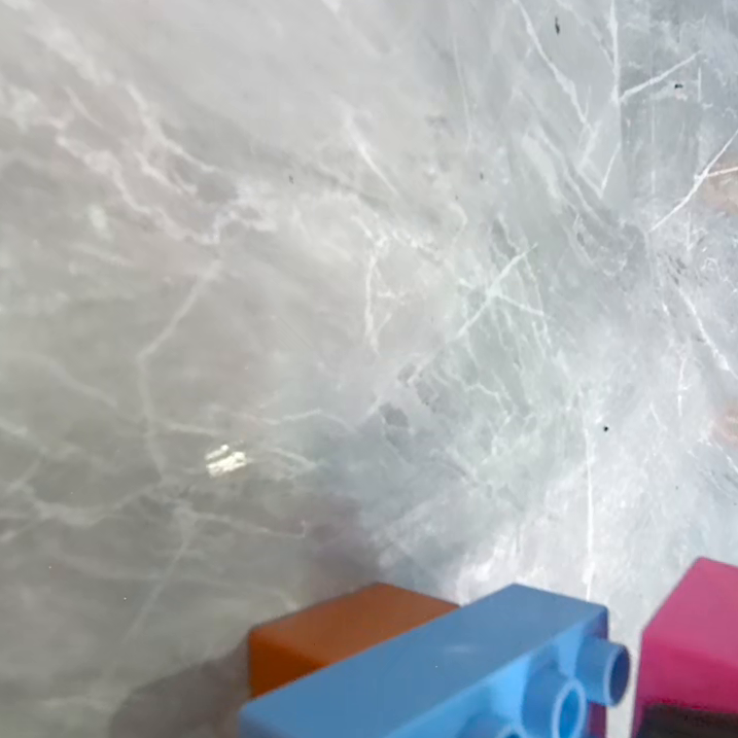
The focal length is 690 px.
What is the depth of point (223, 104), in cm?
10.2
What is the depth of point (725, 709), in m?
0.101
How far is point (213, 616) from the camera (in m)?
0.106
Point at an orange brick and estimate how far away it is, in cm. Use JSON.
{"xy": [332, 630], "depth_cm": 11.2}
